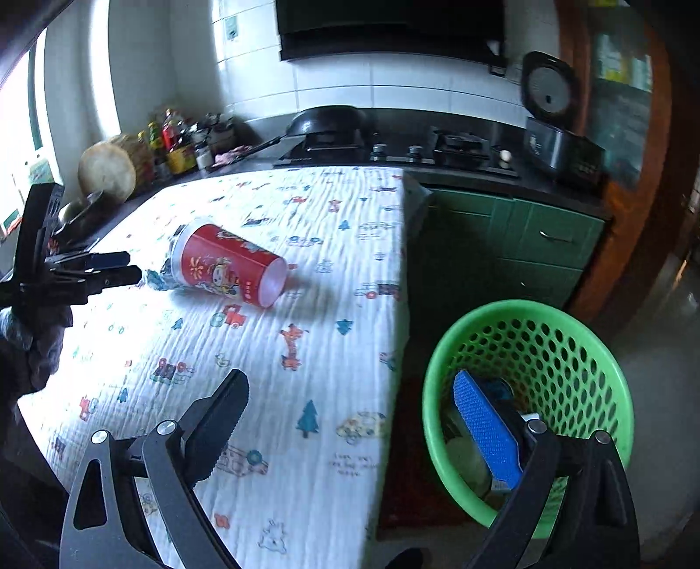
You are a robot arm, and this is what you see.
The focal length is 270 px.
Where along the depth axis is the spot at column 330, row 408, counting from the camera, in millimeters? 197
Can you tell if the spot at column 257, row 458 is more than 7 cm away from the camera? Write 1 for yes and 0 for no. 1
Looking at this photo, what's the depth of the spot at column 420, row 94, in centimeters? 83.3
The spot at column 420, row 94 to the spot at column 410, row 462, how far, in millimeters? 1200
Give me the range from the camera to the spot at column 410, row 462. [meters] 0.374
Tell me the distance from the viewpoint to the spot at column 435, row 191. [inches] 24.9
